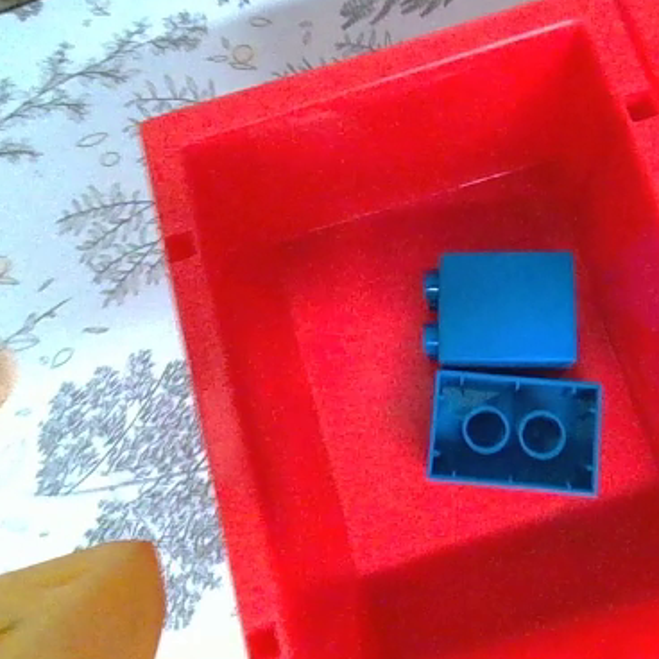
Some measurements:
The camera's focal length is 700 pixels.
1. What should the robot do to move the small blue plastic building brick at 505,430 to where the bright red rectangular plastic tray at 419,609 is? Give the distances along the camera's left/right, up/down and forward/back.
2.4 centimeters to the left, then 5.6 centimeters down, then 1.1 centimeters forward
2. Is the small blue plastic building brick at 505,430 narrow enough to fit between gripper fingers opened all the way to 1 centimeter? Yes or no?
No
